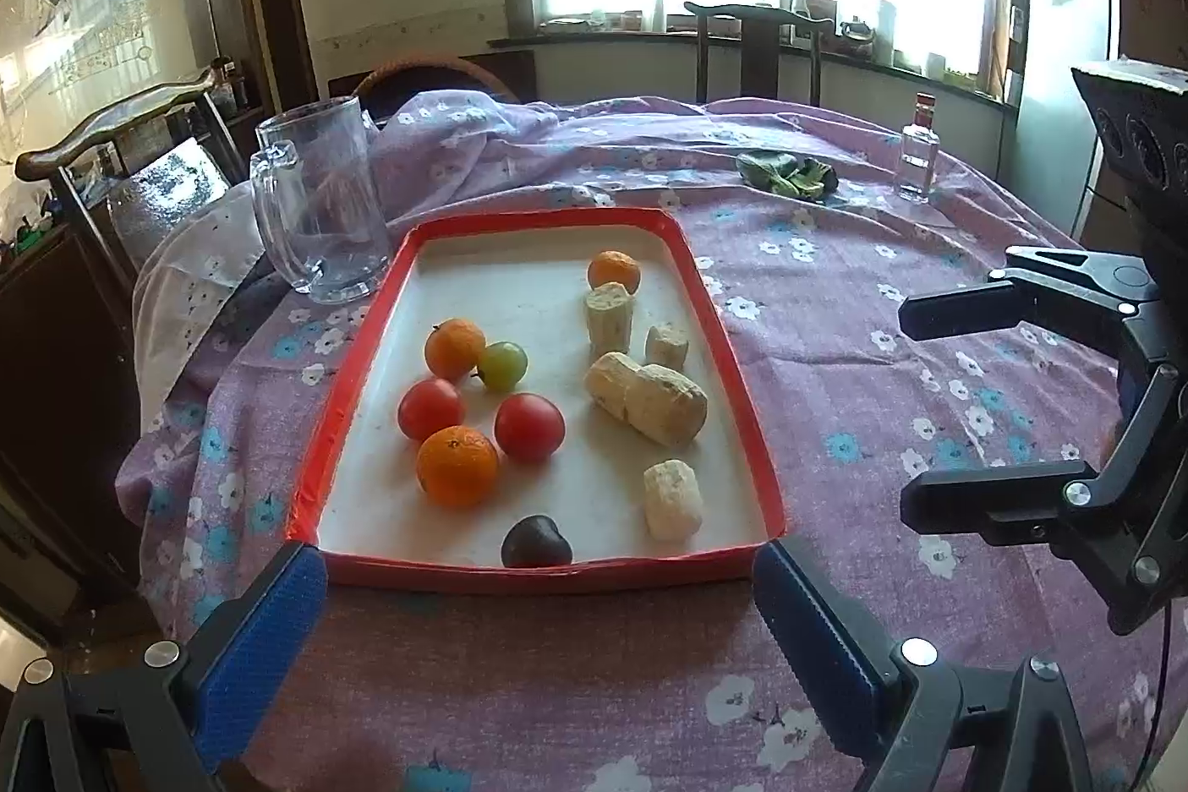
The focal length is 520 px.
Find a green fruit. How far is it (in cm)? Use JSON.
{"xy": [500, 366], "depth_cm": 28.1}
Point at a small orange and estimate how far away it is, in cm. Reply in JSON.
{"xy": [458, 461], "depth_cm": 21.8}
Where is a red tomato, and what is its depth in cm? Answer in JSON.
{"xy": [529, 427], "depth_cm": 23.7}
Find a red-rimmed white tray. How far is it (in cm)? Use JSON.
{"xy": [506, 270], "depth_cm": 38.7}
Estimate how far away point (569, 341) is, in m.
0.32
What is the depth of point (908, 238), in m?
0.41
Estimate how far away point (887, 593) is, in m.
0.18
